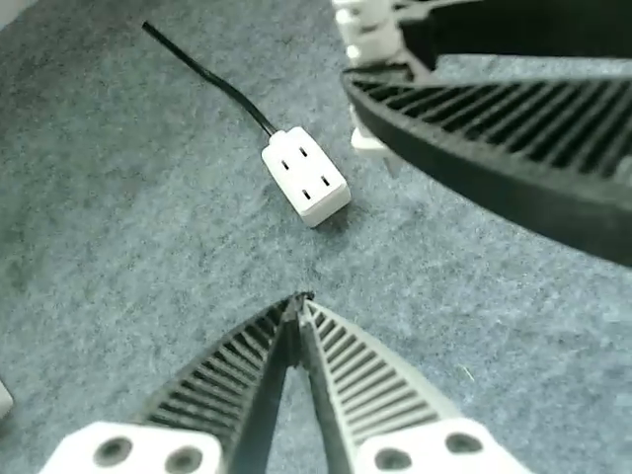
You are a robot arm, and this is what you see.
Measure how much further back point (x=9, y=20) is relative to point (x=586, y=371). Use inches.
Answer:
Approximately 7.0 inches.
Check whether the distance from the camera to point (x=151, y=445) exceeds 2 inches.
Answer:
Yes
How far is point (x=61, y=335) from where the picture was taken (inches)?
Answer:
10.3 inches, roughly.
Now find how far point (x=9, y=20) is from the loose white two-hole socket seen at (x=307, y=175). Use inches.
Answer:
It comes to 12.7 inches.
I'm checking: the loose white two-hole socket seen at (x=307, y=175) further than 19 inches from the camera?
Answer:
No
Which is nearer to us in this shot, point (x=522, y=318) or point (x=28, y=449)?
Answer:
The closer one is point (x=522, y=318).
